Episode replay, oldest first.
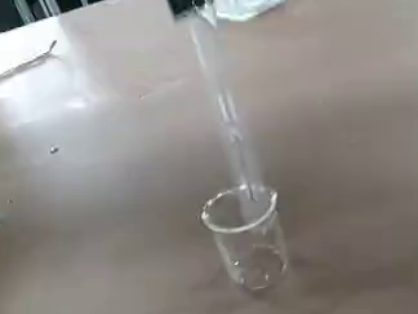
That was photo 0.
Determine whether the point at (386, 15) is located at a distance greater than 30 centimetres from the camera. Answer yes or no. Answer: yes
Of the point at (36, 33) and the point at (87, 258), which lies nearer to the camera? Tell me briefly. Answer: the point at (87, 258)
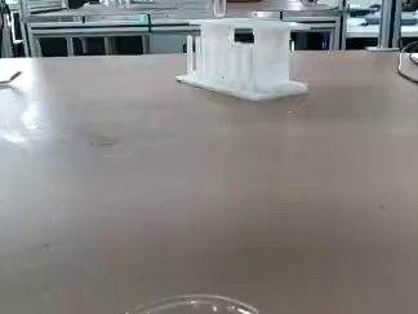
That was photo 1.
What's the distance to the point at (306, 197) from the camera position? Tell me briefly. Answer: Maybe 36.0 centimetres.
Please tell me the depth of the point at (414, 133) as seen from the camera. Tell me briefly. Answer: Approximately 51.2 centimetres.
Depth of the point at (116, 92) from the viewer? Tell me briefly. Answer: About 77.5 centimetres.
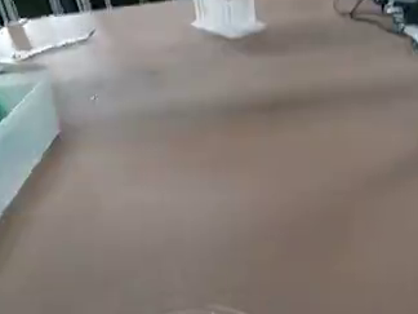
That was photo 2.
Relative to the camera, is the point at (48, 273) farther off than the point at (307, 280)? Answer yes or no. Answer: yes
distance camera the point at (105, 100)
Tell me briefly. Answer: Maybe 97.5 centimetres.
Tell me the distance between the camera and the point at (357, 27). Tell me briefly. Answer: Depth: 115.5 centimetres.
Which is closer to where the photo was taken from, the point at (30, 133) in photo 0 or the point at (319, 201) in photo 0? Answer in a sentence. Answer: The point at (319, 201) in photo 0 is nearer.
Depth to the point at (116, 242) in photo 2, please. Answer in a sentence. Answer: Its depth is about 55.7 centimetres.
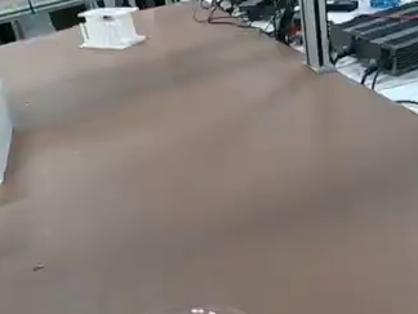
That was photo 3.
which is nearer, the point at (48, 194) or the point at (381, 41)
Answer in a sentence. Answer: It looks like the point at (48, 194) is nearer.
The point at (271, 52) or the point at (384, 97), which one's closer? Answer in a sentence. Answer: It looks like the point at (384, 97) is nearer.
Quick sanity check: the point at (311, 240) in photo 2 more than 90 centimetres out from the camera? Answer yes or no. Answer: no
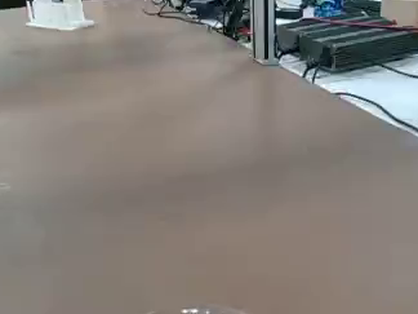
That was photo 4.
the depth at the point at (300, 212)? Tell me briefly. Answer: Estimated at 53.6 centimetres.
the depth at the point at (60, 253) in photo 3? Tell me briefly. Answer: Approximately 61.0 centimetres.
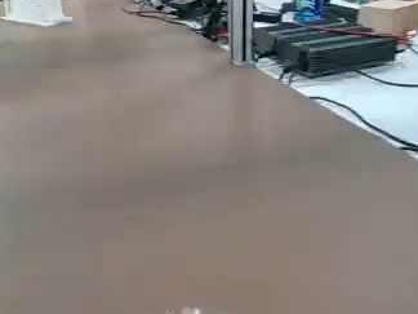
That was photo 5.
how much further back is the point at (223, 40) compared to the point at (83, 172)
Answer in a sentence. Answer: My estimate is 67.1 centimetres.
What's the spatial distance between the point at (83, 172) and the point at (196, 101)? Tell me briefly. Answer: ~30.1 centimetres
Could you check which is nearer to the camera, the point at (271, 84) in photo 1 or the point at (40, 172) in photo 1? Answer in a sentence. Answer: The point at (40, 172) in photo 1 is nearer.
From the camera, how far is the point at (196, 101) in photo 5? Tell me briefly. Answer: About 87.9 centimetres.
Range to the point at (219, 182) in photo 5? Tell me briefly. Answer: Around 60.4 centimetres.
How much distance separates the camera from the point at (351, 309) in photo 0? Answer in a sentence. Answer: It's about 30.0 centimetres away.
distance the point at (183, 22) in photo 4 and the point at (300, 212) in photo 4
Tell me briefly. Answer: About 112.1 centimetres, straight-line.
